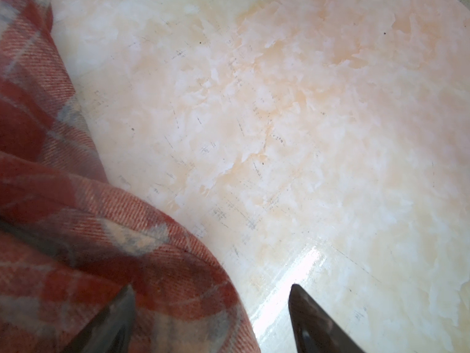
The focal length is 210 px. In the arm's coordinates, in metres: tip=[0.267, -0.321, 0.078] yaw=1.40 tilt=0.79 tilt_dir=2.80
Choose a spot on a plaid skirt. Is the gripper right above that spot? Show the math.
Plaid skirt: at (33, 220)
Spot straight below the gripper: (206, 284)
Offset right in the image ≈ -0.091 m
Offset up in the image ≈ 0.032 m
Image right, in the arm's axes = (cos(yaw), sin(yaw)) = (cos(1.40), sin(1.40)) = (0.170, 0.985)
Image up, in the arm's axes = (-sin(yaw), cos(yaw)) = (-0.985, 0.170)
Move = offset right * image right + offset up * image up = -0.091 * (0.170, 0.985) + 0.032 * (-0.985, 0.170) = (-0.047, -0.084) m
Target = tip + move = (0.267, -0.321) + (-0.047, -0.084) = (0.220, -0.405) m
Distance to move = sqrt((-0.047)^2 + (-0.084)^2) = 0.096 m
Lined up (within 0.02 m)? 0.096 >= 0.02, so no
